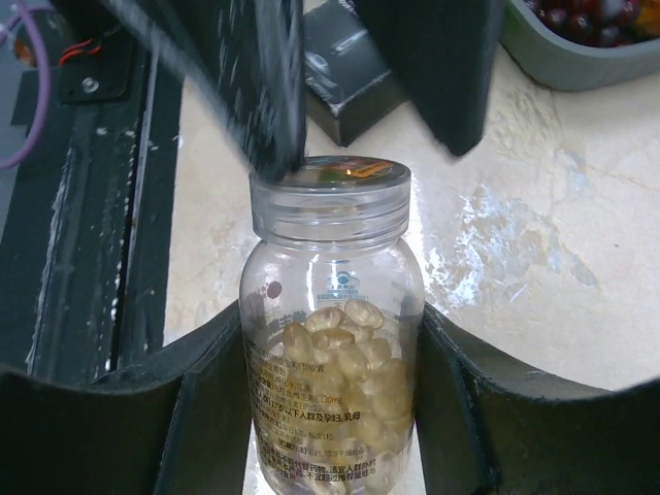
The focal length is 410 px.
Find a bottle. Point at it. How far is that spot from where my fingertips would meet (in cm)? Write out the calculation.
Where the fingertips would meet: pixel (334, 302), depth ≈ 14.9 cm
Bottle: pixel (331, 299), depth ≈ 9.4 cm
Forward = object depth − fingertip depth = 9.4 − 14.9 = -5.5 cm
Right of the fingertips ≈ 0.0 cm
Down from the fingertips ≈ -0.7 cm
Straight-line distance = √(forward² + right² + down²) = √((-5.5)² + 0.0² + (-0.7)²) = 5.5 cm
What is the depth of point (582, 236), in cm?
31.7
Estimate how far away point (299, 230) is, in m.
0.088
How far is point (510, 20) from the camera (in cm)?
33.5
